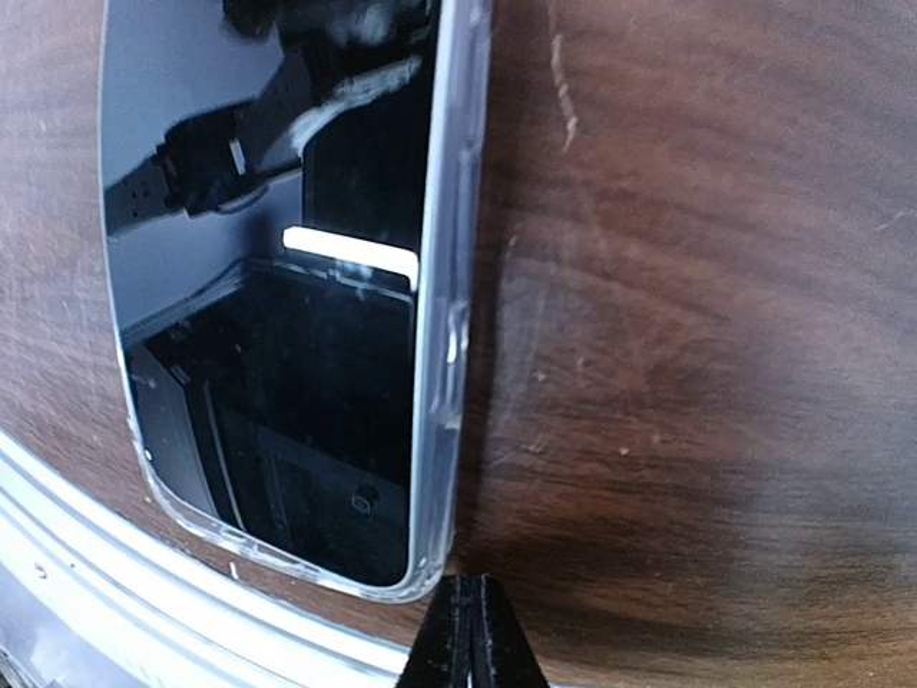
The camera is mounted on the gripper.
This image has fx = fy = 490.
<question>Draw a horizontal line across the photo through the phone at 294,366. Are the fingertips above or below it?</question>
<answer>Below</answer>
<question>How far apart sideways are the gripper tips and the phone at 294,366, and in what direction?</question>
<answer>Left by 28 millimetres</answer>
